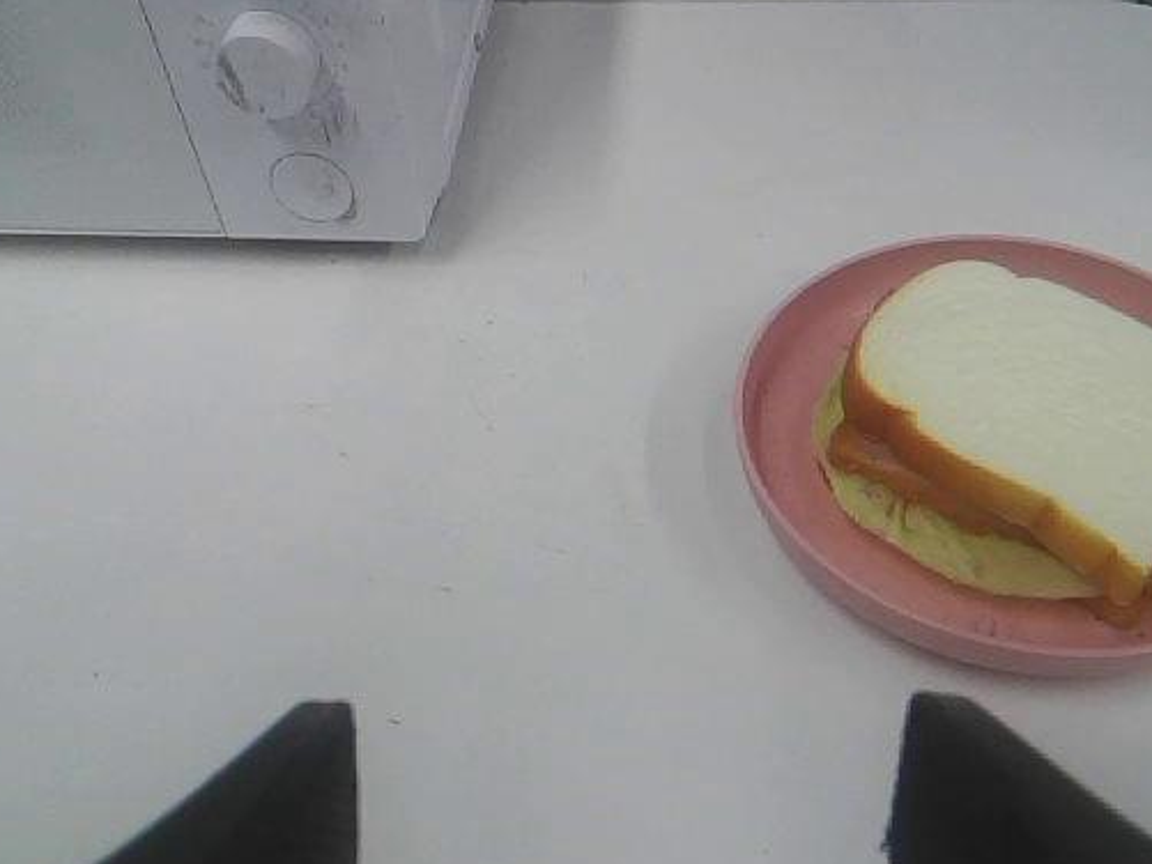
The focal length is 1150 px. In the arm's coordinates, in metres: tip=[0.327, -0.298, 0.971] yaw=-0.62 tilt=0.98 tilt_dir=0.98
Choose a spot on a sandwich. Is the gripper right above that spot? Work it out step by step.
Sandwich: at (1049, 423)
Going straight down, the gripper lands: below the image
Gap right in the image ~ 0.142 m
Gap up in the image ~ 0.197 m
Image right, in the arm's axes = (cos(yaw), sin(yaw)) = (cos(-0.62), sin(-0.62)) = (0.814, -0.581)
Image up, in the arm's axes = (-sin(yaw), cos(yaw)) = (0.581, 0.814)
Move = gap right * image right + gap up * image up = 0.142 * (0.814, -0.581) + 0.197 * (0.581, 0.814) = (0.230, 0.078) m
New position = tip + move = (0.327, -0.298) + (0.230, 0.078) = (0.557, -0.220) m
Length of the move = sqrt(0.230**2 + 0.078**2) = 0.243 m
Lined up (within 0.02 m)? 0.243 >= 0.02, so no
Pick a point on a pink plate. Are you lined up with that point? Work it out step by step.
Pink plate: at (801, 469)
Going straight down, the gripper lands: below the image
Gap right in the image ~ 0.065 m
Gap up in the image ~ 0.212 m
Image right, in the arm's axes = (cos(yaw), sin(yaw)) = (cos(-0.62), sin(-0.62)) = (0.814, -0.581)
Image up, in the arm's axes = (-sin(yaw), cos(yaw)) = (0.581, 0.814)
Move = gap right * image right + gap up * image up = 0.065 * (0.814, -0.581) + 0.212 * (0.581, 0.814) = (0.176, 0.135) m
New position = tip + move = (0.327, -0.298) + (0.176, 0.135) = (0.503, -0.163) m
Length of the move = sqrt(0.176**2 + 0.135**2) = 0.222 m
Lined up (within 0.02 m)? 0.222 >= 0.02, so no
